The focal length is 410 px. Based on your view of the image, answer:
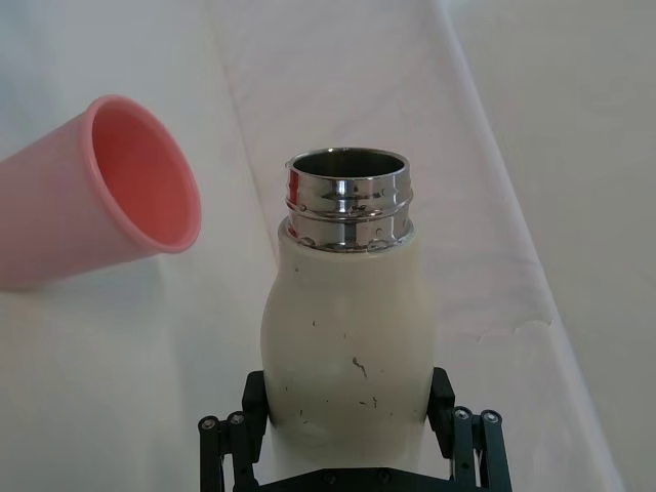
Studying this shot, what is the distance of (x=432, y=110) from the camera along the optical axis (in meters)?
0.47

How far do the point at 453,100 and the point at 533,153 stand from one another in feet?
0.51

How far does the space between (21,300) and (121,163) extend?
0.08 metres

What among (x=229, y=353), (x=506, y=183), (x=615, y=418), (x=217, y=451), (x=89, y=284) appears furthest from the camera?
(x=615, y=418)

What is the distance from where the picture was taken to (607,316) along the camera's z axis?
20.06 inches

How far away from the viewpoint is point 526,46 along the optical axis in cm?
54.9

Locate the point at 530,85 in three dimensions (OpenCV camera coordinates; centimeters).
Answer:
(27.1, -22.8, 54.5)

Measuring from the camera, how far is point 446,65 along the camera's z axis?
1.549 ft

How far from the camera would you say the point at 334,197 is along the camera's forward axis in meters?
0.12

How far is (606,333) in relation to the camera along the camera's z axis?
50.8cm

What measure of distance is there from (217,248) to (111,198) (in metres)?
0.24

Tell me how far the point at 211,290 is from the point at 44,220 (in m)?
0.20

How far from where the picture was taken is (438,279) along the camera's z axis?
46.6cm

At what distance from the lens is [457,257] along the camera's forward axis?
461 mm

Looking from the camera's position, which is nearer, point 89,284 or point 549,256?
point 89,284

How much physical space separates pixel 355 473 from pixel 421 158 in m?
0.41

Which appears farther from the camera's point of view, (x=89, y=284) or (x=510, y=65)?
(x=510, y=65)

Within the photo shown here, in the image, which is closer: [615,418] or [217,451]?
[217,451]

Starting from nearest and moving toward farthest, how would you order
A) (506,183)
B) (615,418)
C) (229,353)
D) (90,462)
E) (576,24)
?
(90,462), (229,353), (506,183), (615,418), (576,24)

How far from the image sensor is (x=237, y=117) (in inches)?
21.39

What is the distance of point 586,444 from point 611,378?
0.13m

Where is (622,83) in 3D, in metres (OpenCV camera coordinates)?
(0.377, -0.219, 0.518)

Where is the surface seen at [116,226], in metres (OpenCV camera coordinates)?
(-0.076, -0.009, 0.142)
